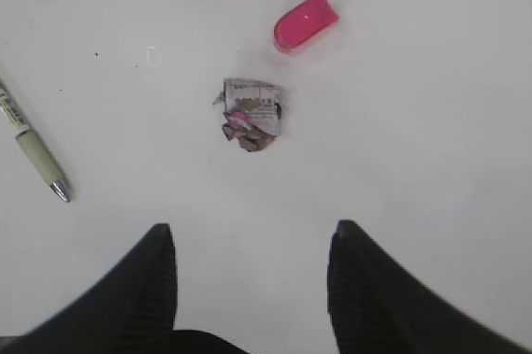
remaining TCP advance to the pink sharpener at column 304, row 22: 159 mm.
lateral and vertical TCP move to the pink sharpener at column 304, row 22: Right by 34 mm and up by 27 mm.
